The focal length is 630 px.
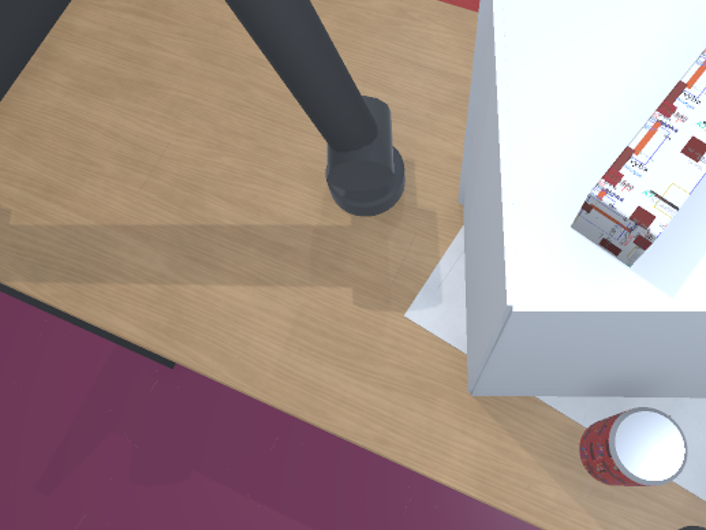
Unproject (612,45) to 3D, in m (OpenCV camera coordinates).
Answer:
(0.166, -0.140, 0.397)

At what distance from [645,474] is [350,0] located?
2.281 feet

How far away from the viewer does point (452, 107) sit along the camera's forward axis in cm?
80.2

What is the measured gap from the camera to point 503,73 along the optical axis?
0.40 metres

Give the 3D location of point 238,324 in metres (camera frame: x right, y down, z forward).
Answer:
(-0.133, 0.069, 0.738)

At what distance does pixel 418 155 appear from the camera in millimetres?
785

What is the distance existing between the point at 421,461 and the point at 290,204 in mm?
341

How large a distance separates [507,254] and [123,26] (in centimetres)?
75.6

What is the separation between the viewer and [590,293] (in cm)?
34.7

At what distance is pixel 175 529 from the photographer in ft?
5.05

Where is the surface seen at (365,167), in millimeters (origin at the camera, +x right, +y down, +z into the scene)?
(13, -102, 661)

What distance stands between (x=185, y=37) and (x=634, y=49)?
0.66 m

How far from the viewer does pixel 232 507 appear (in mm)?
1541

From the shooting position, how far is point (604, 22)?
15.89 inches

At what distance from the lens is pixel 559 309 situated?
1.134 ft

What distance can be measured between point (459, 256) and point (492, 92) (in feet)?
1.08

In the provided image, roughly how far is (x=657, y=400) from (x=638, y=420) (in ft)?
0.46

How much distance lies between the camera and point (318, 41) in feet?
1.69
